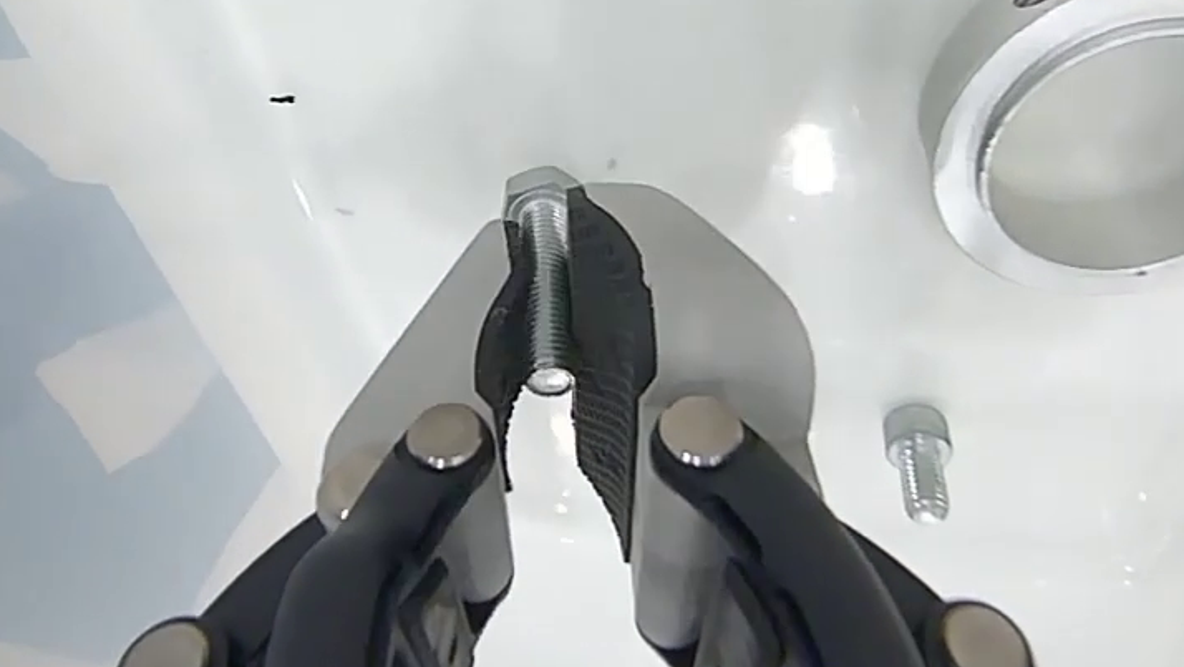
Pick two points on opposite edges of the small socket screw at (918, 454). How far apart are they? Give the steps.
Physical span ~ 2.4 cm
Edges: (914, 403), (924, 521)
Span in pixels = sqrt((924 - 914)**2 + (521 - 403)**2) = 118 px
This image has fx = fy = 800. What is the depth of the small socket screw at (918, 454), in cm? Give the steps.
Depth = focal length * physical span / span in pixels = 800 * 2.4 / 118 = 16.3 cm
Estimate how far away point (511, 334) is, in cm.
11.0
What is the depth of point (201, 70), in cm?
13.5
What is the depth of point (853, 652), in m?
0.066
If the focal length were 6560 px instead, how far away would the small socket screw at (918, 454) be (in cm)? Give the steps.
Depth = focal length * physical span / span in pixels = 6560 * 2.4 / 118 = 133.4 cm
